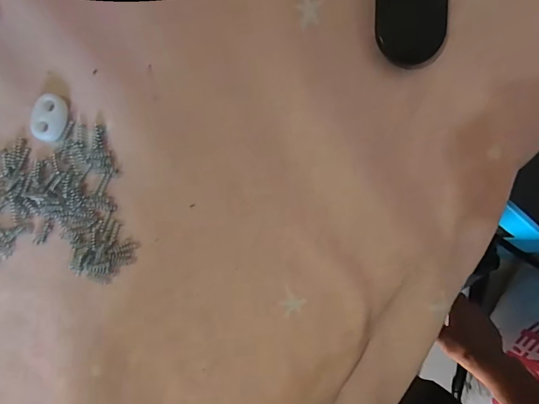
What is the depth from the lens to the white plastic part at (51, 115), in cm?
16.0
